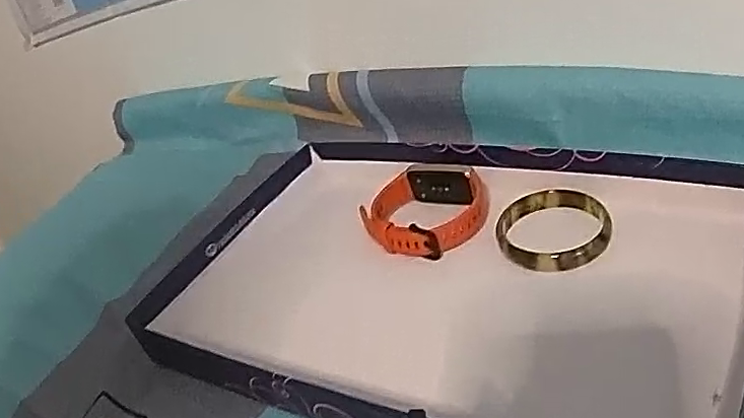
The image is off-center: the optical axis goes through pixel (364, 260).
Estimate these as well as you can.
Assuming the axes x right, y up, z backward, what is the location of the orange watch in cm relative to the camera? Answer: (3.3, 5.9, -36.6)
